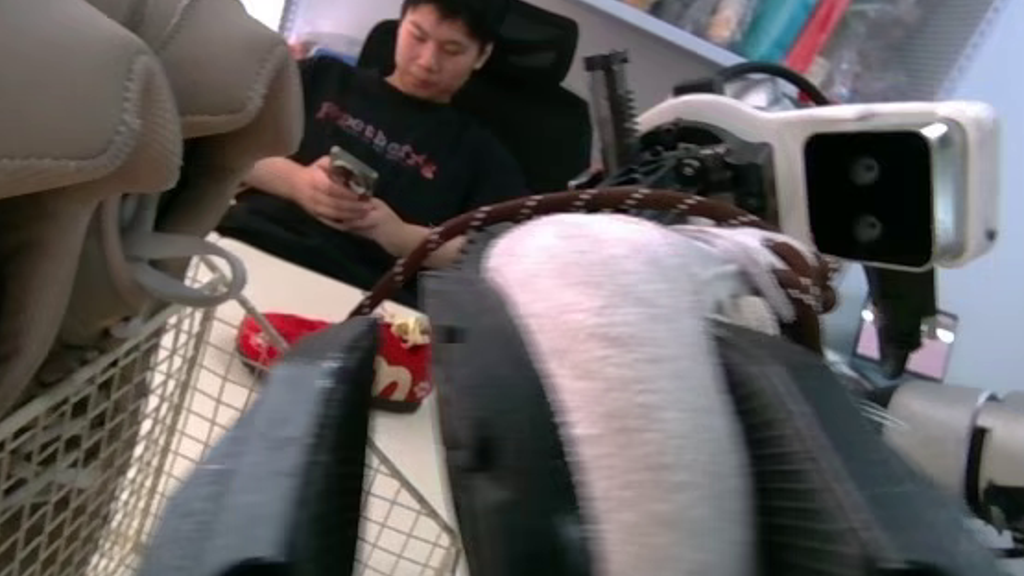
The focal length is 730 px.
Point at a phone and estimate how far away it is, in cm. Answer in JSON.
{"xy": [347, 172], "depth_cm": 104.8}
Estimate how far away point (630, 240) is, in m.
0.081
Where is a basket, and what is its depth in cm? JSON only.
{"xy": [4, 560], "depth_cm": 22.6}
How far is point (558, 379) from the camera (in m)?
0.069
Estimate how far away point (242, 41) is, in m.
0.191
